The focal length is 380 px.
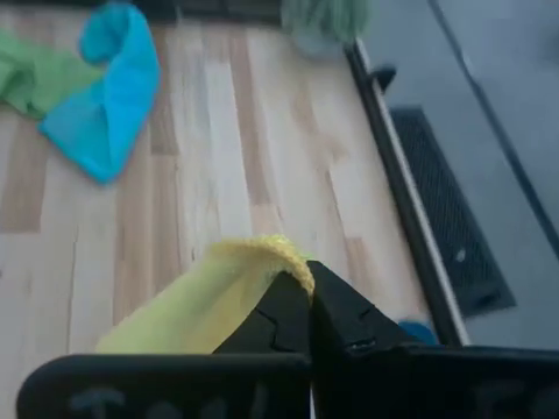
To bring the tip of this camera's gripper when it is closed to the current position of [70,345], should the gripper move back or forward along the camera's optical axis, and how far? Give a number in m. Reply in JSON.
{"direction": "forward", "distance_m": 0.281}

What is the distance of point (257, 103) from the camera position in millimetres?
613

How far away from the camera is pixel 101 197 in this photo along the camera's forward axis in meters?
0.47

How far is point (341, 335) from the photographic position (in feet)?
0.22

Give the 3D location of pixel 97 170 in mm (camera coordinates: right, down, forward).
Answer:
(-233, -50, 471)

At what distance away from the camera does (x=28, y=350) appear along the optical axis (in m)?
0.38

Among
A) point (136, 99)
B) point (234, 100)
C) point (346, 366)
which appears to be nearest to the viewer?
point (346, 366)

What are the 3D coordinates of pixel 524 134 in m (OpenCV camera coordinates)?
(1.342, -0.412, 2.131)

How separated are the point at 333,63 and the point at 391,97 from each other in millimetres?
1443

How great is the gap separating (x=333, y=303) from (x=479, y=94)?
8.186 ft

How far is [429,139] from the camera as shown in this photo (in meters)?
1.06

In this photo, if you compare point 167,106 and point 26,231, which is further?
point 167,106

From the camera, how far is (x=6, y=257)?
0.41 metres

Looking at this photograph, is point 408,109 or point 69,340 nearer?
point 69,340

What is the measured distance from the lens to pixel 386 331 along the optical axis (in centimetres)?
6.6

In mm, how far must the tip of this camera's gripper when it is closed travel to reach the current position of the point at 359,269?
427

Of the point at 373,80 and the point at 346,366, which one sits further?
the point at 373,80

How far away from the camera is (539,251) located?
1.76m

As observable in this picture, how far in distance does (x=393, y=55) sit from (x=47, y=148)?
2.11m

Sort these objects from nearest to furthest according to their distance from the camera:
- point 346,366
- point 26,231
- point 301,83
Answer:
point 346,366, point 26,231, point 301,83

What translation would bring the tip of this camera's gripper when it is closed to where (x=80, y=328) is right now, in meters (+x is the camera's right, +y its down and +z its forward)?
(-0.222, 0.112, 0.291)

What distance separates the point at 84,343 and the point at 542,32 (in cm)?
334.6

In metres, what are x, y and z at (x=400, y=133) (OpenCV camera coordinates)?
(0.326, -0.208, 1.047)

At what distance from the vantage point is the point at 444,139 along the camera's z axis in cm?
196.0

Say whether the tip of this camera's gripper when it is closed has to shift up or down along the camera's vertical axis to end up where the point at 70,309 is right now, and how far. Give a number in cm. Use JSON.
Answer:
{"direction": "down", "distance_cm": 9.2}

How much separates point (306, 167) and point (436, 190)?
21.21 inches

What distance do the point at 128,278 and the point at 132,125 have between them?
0.21 m
